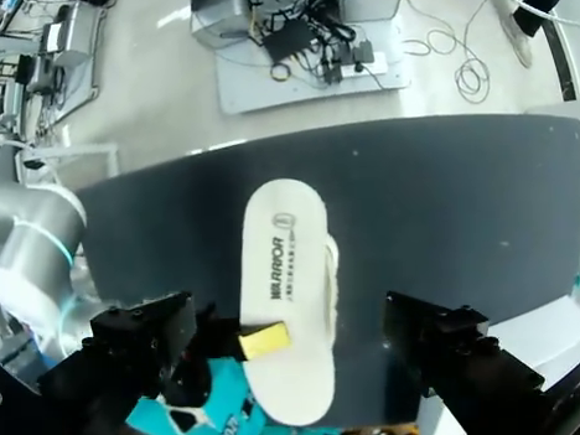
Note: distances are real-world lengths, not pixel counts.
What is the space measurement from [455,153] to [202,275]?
471mm

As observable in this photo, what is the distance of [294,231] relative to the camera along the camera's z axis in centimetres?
20.2

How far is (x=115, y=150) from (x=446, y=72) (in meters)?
1.784

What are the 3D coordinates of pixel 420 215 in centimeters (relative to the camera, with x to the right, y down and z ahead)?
(19.3, -0.2, 35.4)

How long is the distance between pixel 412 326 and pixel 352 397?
53.4cm

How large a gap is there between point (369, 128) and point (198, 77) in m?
1.081

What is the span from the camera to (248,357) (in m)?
0.194

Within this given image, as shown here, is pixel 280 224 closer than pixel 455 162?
Yes

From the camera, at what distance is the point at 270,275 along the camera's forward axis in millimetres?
208

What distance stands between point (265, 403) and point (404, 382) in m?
0.371

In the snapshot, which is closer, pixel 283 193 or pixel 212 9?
pixel 283 193

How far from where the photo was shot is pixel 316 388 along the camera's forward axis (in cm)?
21.1

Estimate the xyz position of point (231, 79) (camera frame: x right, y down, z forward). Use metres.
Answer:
(-0.253, -0.589, 0.997)

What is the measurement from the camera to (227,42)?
35.57 inches

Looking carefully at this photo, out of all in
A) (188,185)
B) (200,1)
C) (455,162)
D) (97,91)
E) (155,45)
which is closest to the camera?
(455,162)

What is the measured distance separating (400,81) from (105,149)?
1539 mm

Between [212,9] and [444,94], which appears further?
[444,94]

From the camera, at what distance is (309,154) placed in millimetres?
369

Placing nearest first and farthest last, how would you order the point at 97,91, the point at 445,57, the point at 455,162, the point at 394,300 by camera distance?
1. the point at 394,300
2. the point at 455,162
3. the point at 445,57
4. the point at 97,91

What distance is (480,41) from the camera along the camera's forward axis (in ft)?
2.527

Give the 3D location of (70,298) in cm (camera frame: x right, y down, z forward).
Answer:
(-29.0, 11.0, 24.3)

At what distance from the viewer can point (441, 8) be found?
771 millimetres

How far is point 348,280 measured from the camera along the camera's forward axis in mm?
402
